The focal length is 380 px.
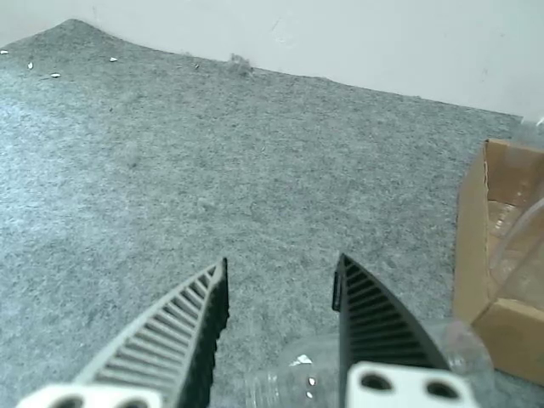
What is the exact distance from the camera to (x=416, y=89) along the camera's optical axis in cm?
43.6

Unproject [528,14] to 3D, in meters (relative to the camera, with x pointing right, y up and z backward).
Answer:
(0.242, 0.181, -0.360)

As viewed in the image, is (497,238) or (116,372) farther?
(497,238)

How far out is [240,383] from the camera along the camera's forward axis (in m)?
0.204

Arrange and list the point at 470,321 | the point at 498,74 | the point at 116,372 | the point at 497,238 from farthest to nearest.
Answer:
the point at 498,74
the point at 497,238
the point at 470,321
the point at 116,372

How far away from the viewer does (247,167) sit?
33.4 cm

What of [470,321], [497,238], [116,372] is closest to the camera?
[116,372]

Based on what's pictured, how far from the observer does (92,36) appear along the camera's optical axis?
1.652 ft

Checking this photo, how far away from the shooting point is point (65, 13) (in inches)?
20.21

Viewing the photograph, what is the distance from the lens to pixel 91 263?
0.255 meters

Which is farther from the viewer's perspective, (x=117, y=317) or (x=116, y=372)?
(x=117, y=317)

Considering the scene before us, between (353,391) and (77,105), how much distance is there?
1.346 feet

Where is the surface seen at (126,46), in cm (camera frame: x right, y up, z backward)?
(-18.9, 20.5, -49.7)

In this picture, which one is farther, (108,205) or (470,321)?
(108,205)

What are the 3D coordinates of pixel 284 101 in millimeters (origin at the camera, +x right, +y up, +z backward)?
(13, 113, -418)

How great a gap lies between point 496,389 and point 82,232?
0.909 feet

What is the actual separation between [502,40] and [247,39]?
0.891ft

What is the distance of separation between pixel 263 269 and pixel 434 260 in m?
0.120

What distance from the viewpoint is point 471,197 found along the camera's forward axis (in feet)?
0.928

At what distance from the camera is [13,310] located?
0.230 meters

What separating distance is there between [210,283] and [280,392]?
119 millimetres

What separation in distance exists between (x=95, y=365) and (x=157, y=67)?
442 mm

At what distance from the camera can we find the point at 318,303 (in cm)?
23.9
